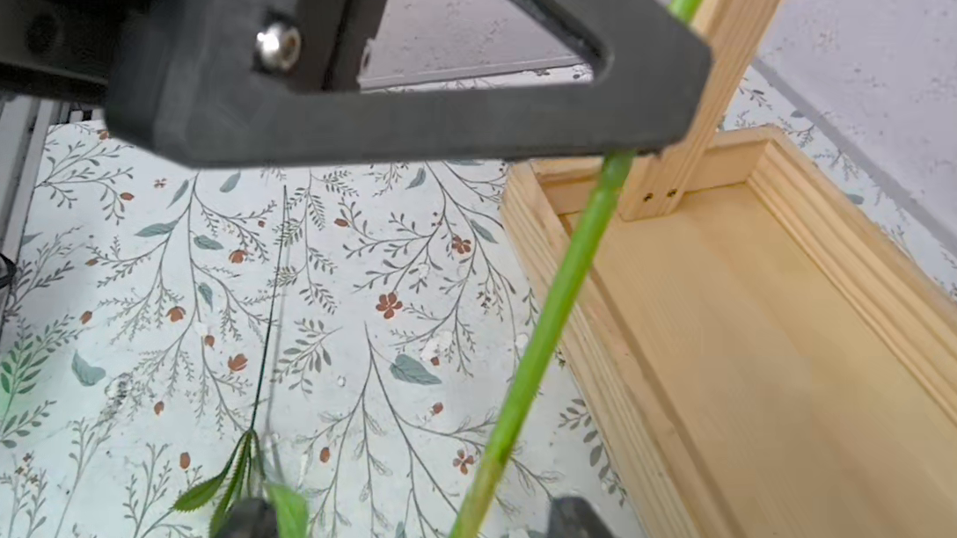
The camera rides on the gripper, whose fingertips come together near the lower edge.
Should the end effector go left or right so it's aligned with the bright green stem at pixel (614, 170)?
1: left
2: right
2: right
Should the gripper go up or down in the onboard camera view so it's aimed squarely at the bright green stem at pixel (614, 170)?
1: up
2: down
1: up
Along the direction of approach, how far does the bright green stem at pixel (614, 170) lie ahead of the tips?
25 mm.
